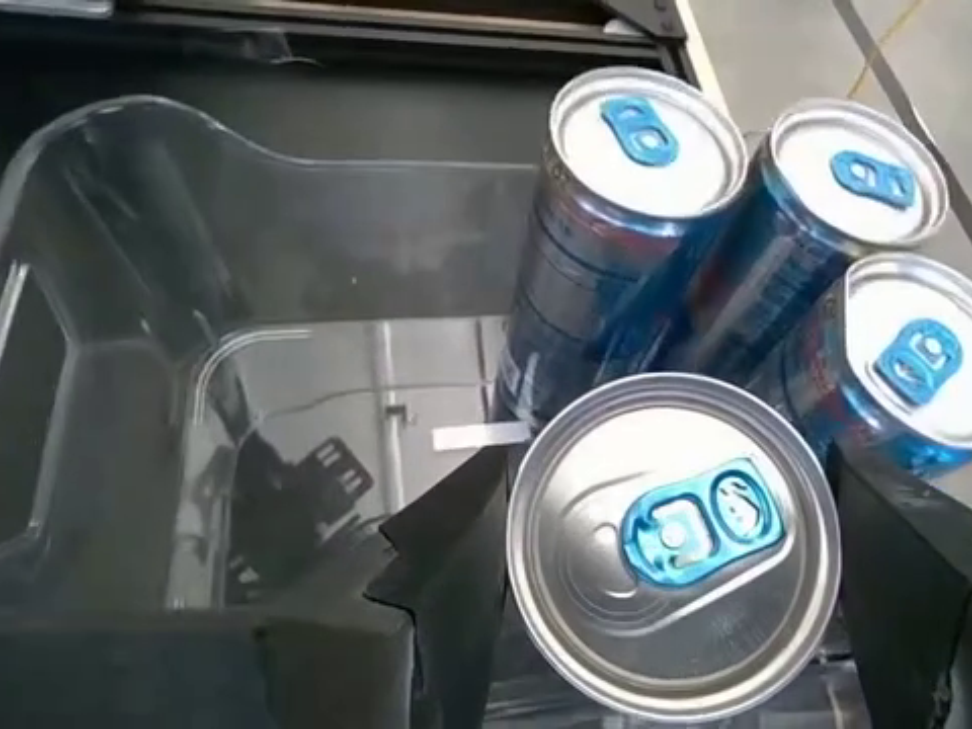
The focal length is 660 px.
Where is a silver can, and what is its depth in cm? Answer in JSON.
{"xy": [646, 158], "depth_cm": 16.0}
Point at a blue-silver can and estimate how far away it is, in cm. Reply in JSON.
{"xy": [900, 373], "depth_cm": 14.2}
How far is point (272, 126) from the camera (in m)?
0.328
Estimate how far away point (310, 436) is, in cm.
25.3
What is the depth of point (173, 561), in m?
0.222
